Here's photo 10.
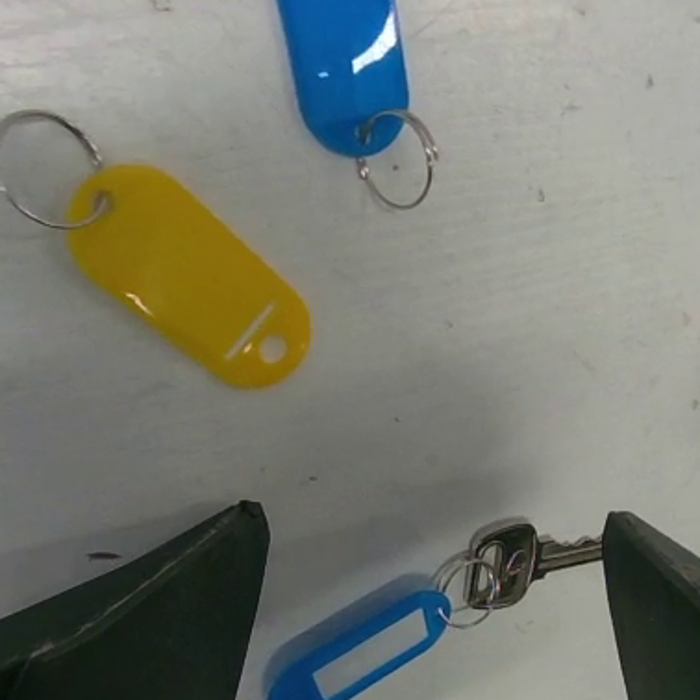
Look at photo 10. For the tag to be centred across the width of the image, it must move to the right.
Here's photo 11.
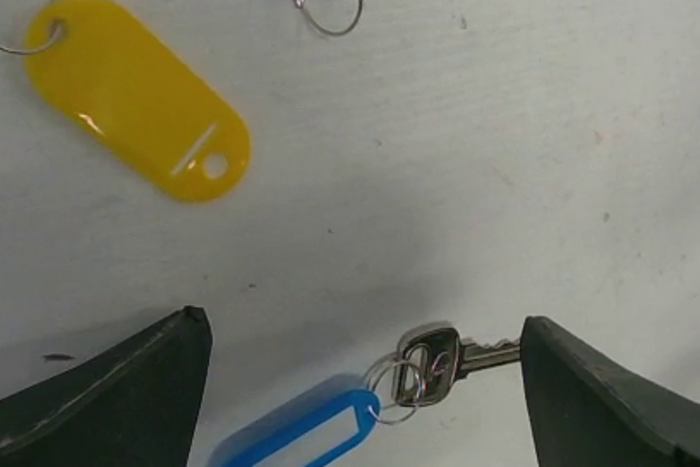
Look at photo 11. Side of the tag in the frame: left.
